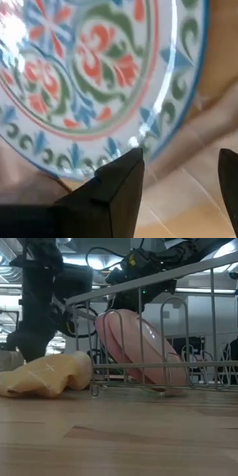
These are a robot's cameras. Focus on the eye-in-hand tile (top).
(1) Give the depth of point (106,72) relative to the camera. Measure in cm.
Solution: 14.8 cm
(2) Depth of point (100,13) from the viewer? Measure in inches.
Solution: 5.4 in
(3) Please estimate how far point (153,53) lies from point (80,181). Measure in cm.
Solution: 11.6 cm
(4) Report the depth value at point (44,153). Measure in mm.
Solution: 203 mm
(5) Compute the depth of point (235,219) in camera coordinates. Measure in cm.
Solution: 8.0 cm
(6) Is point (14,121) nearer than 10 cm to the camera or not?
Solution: Nope
